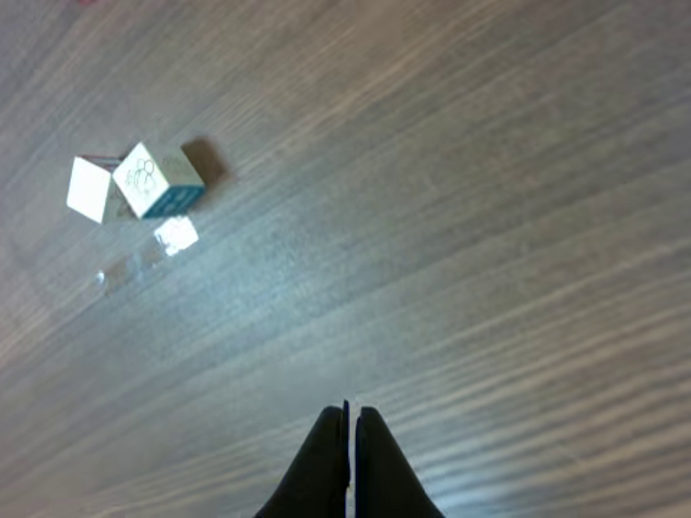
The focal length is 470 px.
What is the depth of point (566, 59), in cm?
19.3
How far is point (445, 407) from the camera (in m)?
0.23
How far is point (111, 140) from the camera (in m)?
0.29
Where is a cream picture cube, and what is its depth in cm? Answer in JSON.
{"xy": [161, 186], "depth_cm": 24.4}
